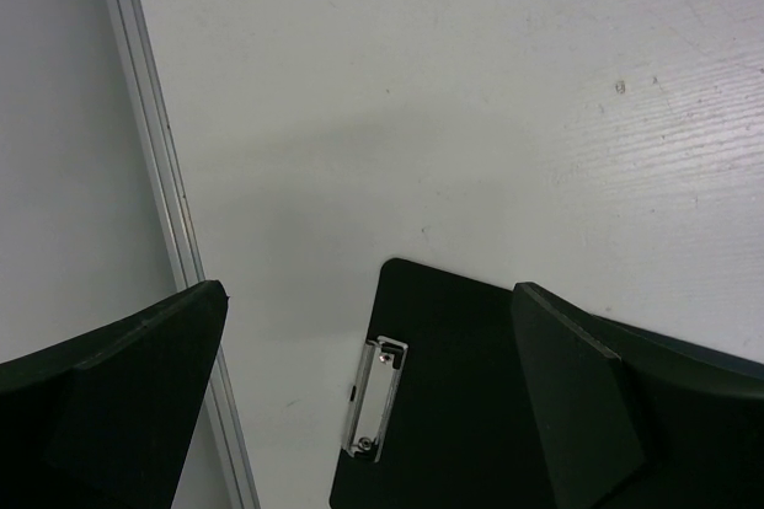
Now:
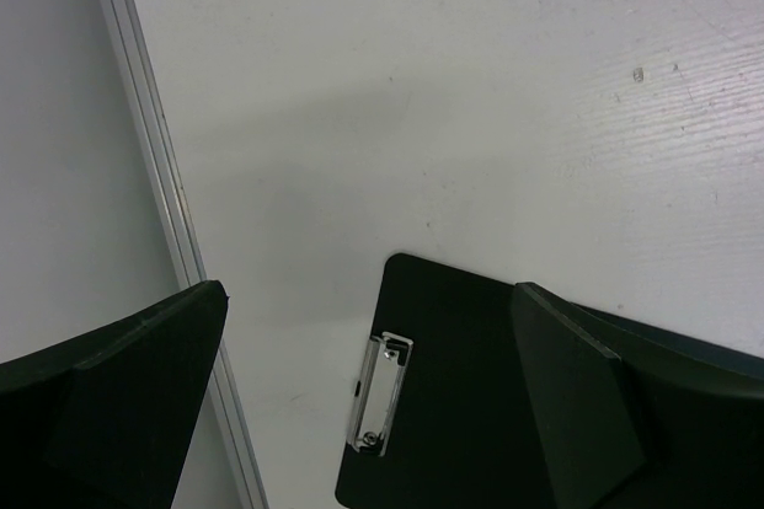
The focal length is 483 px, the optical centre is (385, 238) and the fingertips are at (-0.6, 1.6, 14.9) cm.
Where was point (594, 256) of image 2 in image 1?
[583, 259]
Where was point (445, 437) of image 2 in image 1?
[440, 441]
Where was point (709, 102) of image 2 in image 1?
[687, 113]
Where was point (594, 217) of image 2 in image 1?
[582, 222]
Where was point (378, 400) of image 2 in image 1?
[374, 405]
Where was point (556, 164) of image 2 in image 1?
[545, 171]
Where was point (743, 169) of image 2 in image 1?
[721, 175]
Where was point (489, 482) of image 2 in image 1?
[482, 487]
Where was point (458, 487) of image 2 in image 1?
[452, 492]
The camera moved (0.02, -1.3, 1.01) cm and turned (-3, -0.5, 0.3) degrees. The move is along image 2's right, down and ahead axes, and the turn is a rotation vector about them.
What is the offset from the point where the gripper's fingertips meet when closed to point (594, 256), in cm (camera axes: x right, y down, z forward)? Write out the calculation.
Same point in image 1: (583, 259)
Lens distortion: small
With the camera's turn undone = (583, 259) rotated by (3, 0.5, -0.3) degrees = (588, 233)
Parallax in y = 233 - 256 = -23 px
Pixels from centre = 233 - 238 = -5 px
Depth = (focal length * move down - pixels from centre * move ahead) / parallax = (483 * (-1.3) - (-5) * 1.01) / (-23) = (-627.9 - (-5.05)) / (-23) = -622.85 / (-23) = 27.1 cm
Right of the camera = (x - centre x) * depth / focal length = (594 - 385) * 27.1 / 483 = 11.7 cm
Down from the camera = (y - centre y) * depth / focal length = (256 - 238) * 27.1 / 483 = 1.0 cm
Offset = (right, down, depth) - fingertips = (11.7, 1.0, 27.1) - (-0.6, 1.6, 14.9) = (12.3, -0.6, 12.2) cm
Between the fingers? no
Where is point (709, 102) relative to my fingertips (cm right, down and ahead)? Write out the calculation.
Same point in image 1: (687, 113)
Lens distortion: small
With the camera's turn undone = (687, 113) rotated by (3, 0.5, -0.3) degrees = (697, 83)
Parallax in y = 83 - 102 = -19 px
Pixels from centre = 83 - 238 = -155 px
Depth = (focal length * move down - pixels from centre * move ahead) / parallax = (483 * (-1.3) - (-155) * 1.01) / (-19) = (-627.9 - (-156.55)) / (-19) = -471.35 / (-19) = 24.8 cm
Right of the camera ≈ 16.9 cm
Down from the camera ≈ -7.1 cm
Offset = (right, down, depth) - fingertips = (16.9, -7.1, 24.8) - (-0.6, 1.6, 14.9) = (17.5, -8.7, 9.9) cm
Between the fingers? no
